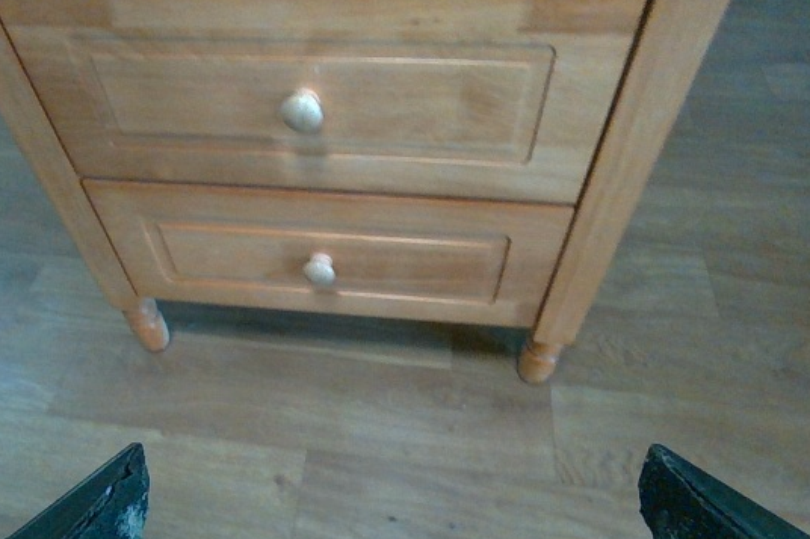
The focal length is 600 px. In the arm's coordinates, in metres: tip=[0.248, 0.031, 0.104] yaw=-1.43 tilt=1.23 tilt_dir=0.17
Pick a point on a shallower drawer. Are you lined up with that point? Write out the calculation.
Shallower drawer: pixel (225, 252)
Spot straight below the gripper: below the picture
Offset right in the picture ≈ -0.120 m
Offset up in the picture ≈ 0.330 m
Picture right, in the arm's axes = (cos(yaw), sin(yaw)) = (cos(-1.43), sin(-1.43)) = (0.140, -0.990)
Picture up, in the arm's axes = (-sin(yaw), cos(yaw)) = (0.990, 0.140)
Move = offset right × picture right + offset up × picture up = -0.120 × (0.140, -0.990) + 0.330 × (0.990, 0.140) = (0.310, 0.165) m
Target = tip + move = (0.248, 0.031) + (0.310, 0.165) = (0.558, 0.196) m
Distance to move = √(0.310² + 0.165²) = 0.351 m
Lined up (within 0.02 m)? 0.351 ≥ 0.02, so no
